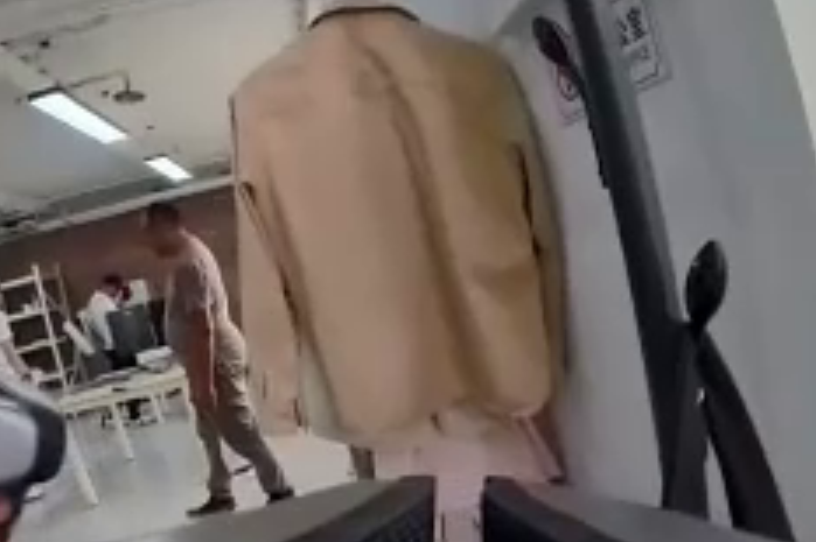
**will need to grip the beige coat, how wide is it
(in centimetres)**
51.4

